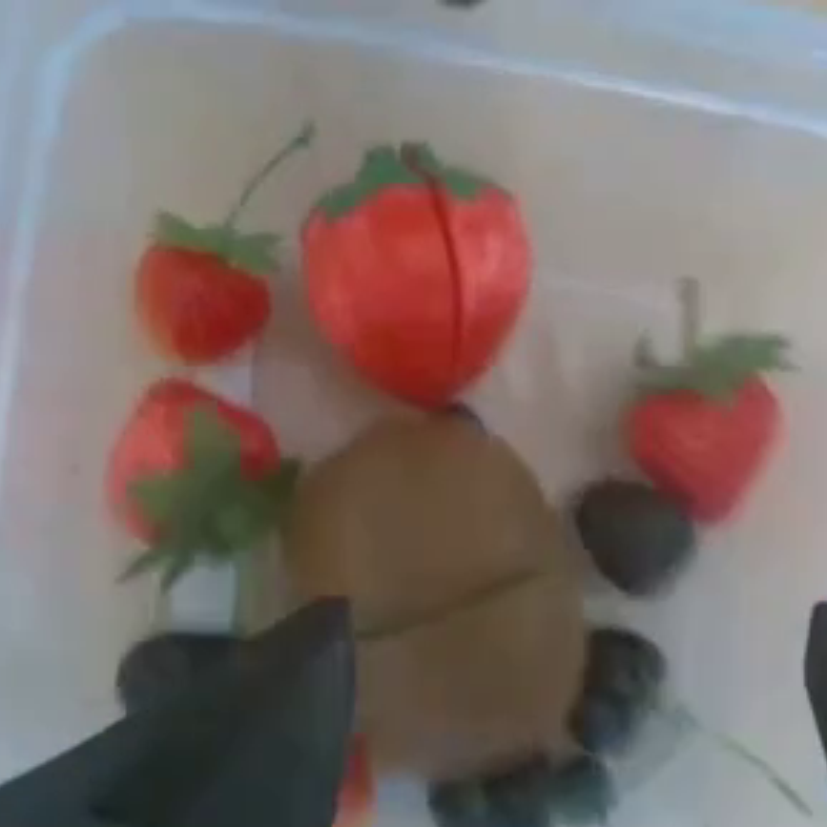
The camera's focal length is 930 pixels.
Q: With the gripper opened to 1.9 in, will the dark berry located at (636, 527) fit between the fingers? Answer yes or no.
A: yes
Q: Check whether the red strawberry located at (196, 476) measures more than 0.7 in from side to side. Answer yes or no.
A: yes
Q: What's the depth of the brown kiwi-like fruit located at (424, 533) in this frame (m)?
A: 0.168
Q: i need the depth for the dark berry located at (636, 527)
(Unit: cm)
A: 20.3
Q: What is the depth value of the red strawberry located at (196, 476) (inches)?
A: 7.2
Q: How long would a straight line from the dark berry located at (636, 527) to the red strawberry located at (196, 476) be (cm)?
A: 9.2
